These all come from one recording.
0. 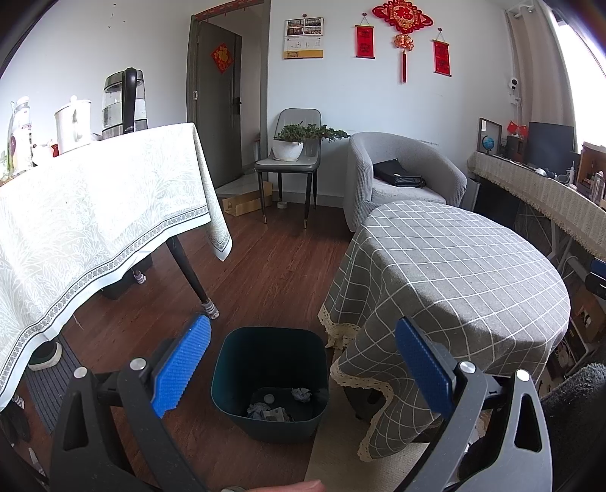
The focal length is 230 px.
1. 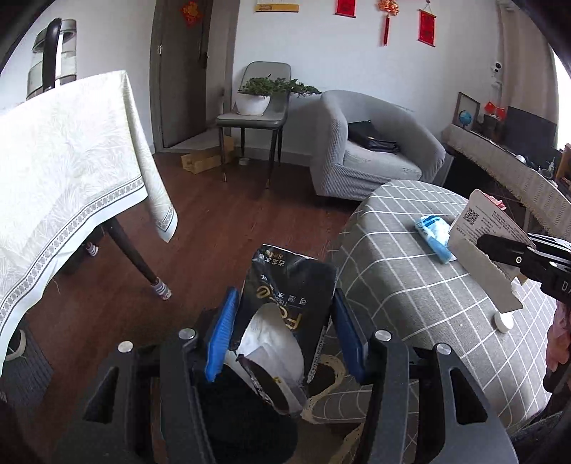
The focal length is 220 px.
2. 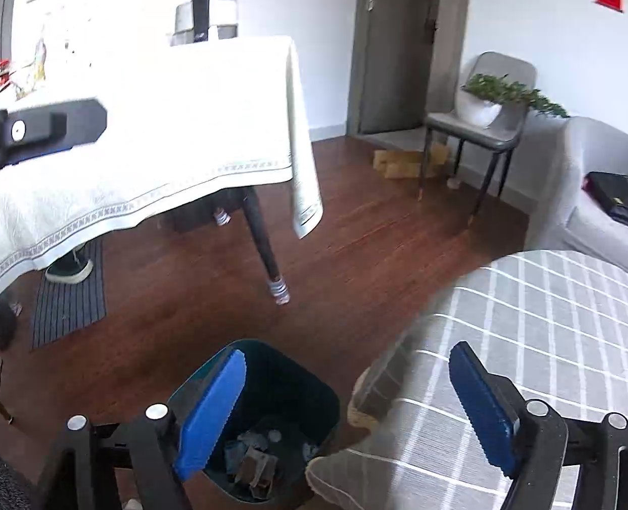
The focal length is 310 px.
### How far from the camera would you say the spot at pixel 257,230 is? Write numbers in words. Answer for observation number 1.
One hundred five centimetres.

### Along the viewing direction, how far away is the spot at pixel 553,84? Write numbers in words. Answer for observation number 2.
One hundred centimetres.

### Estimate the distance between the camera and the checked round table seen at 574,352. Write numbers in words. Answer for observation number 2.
Eighteen centimetres.

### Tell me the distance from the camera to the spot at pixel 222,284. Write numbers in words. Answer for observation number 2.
One hundred one centimetres.

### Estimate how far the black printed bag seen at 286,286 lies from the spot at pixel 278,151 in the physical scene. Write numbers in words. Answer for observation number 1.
One hundred sixty-four centimetres.

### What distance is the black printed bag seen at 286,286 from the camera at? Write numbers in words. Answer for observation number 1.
Twelve centimetres.

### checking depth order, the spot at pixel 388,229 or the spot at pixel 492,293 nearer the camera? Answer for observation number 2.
The spot at pixel 492,293.

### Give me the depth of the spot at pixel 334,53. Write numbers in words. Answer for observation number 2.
One hundred eighty-six centimetres.

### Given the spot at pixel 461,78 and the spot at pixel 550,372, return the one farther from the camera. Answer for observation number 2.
The spot at pixel 461,78.

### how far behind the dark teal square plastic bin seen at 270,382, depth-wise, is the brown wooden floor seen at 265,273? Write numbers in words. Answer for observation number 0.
Fifty-four centimetres.

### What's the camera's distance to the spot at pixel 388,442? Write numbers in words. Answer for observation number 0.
Twenty-nine centimetres.

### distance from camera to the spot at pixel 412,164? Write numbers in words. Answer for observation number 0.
One hundred forty-five centimetres.

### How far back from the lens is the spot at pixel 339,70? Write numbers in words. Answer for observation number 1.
One hundred twenty centimetres.

